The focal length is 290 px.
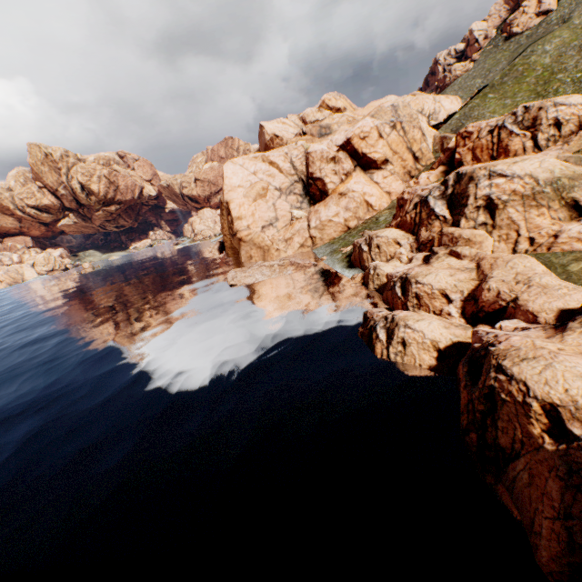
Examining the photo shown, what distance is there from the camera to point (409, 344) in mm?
17344

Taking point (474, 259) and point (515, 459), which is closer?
point (515, 459)

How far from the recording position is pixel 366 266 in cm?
3294

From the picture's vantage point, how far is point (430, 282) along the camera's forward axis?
2067 cm

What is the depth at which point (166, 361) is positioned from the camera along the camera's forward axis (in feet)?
79.5

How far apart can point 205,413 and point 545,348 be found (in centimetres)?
1637

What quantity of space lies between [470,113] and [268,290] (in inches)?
2615

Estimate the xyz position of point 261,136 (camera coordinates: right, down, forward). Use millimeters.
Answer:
(-7427, -38733, 73125)

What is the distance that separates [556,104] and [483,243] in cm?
3343

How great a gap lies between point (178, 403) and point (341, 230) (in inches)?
1596

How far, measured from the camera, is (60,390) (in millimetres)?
23391

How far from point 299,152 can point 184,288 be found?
38302mm

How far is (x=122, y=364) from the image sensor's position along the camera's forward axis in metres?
25.6

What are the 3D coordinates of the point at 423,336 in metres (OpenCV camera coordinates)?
(7.77, 2.70, 17.09)

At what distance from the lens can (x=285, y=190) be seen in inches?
2447

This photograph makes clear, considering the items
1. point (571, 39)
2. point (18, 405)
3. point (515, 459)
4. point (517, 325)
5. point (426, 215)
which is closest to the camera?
point (515, 459)

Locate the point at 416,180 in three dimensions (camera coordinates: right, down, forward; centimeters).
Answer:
(2379, -2103, 5538)

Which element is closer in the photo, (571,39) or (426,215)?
(426,215)

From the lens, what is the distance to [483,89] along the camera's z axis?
2808 inches

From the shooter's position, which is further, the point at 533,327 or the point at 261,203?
the point at 261,203

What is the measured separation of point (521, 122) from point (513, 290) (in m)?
41.5

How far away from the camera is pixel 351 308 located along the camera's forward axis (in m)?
26.2

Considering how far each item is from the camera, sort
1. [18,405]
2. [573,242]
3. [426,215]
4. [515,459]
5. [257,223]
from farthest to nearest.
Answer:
[257,223]
[426,215]
[18,405]
[573,242]
[515,459]
